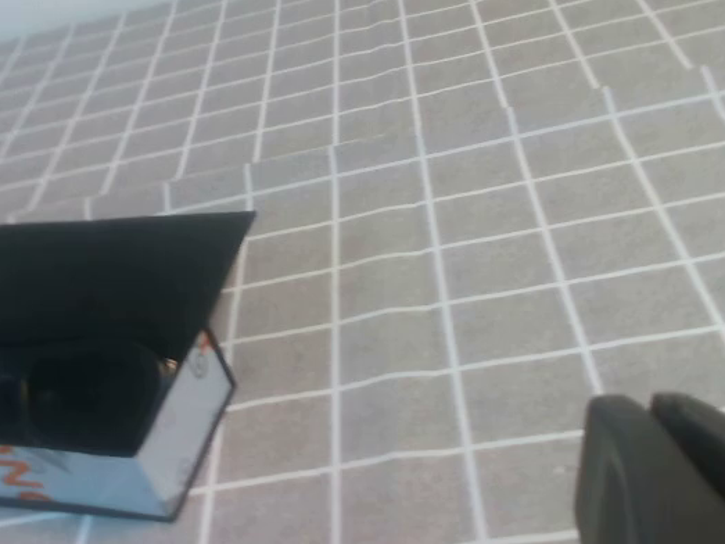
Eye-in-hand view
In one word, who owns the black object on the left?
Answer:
Unknown
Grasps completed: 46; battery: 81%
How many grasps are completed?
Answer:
46 grasps are completed.
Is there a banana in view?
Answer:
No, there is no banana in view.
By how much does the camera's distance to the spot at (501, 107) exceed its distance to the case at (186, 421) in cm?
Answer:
17.5 cm
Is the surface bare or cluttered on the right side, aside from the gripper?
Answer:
Bare
